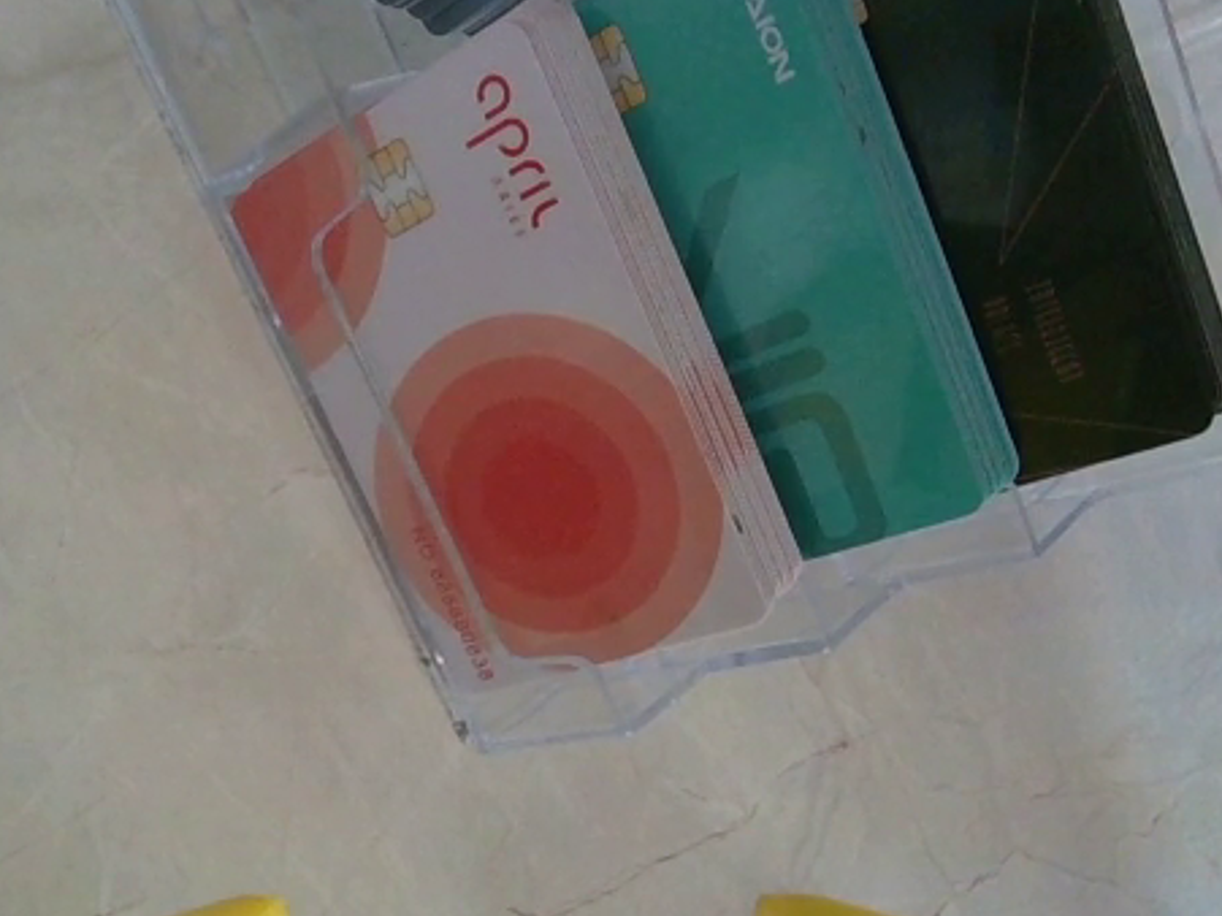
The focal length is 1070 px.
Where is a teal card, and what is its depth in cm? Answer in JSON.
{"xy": [730, 47], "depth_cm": 13.8}
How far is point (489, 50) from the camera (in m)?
0.137
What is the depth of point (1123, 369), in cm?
14.3
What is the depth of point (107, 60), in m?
0.154
